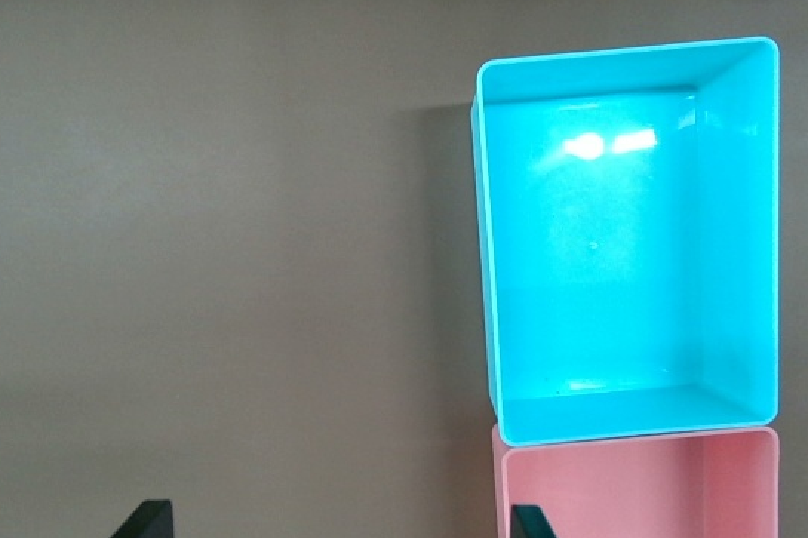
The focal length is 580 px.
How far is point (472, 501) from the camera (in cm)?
60.2
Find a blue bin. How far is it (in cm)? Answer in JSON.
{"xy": [626, 162], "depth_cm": 56.1}
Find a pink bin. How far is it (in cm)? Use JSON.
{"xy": [663, 513], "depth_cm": 59.6}
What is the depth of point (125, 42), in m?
0.55
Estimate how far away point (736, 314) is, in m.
0.53
